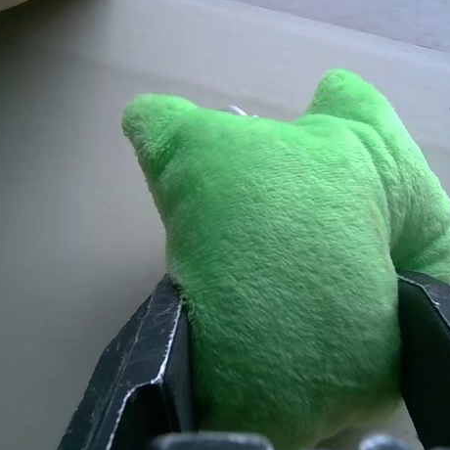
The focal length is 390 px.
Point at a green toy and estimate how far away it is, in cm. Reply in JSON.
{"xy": [292, 252], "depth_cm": 7.0}
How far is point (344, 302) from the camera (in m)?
0.07
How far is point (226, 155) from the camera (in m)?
0.08
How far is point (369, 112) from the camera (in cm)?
9.5
